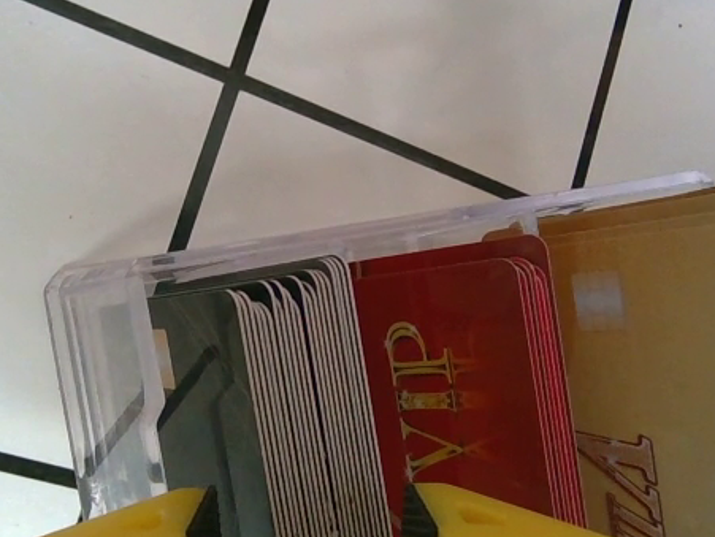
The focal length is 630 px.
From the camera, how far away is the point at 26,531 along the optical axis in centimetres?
12.9

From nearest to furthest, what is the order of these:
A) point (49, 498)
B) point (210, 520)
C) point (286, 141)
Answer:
point (210, 520) < point (49, 498) < point (286, 141)

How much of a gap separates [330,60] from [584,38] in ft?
0.256

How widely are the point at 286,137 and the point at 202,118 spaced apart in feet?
0.068

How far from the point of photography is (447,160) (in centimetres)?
17.0

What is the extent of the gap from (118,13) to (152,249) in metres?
0.055

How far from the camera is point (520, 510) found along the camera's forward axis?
78 mm

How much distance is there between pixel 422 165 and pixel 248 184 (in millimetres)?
47

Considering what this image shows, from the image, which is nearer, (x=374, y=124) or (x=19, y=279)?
(x=19, y=279)

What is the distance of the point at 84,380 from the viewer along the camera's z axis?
0.135 metres

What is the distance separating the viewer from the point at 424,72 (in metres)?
0.169

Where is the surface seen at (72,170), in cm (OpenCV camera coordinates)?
(-6.4, -2.2, 13.6)

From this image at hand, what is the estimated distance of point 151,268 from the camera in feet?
0.462

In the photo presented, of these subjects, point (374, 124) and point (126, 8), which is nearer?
point (126, 8)

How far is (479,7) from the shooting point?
6.91 inches

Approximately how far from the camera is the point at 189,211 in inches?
5.71

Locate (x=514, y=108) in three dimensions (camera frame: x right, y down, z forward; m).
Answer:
(0.043, -0.044, 0.178)

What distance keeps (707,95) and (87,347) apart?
7.63 inches

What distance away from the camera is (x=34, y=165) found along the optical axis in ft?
0.436

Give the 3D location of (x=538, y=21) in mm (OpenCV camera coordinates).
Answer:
(50, -69, 182)

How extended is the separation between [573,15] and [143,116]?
125 millimetres

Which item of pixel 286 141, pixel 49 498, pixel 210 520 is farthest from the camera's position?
pixel 286 141

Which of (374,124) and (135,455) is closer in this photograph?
(135,455)
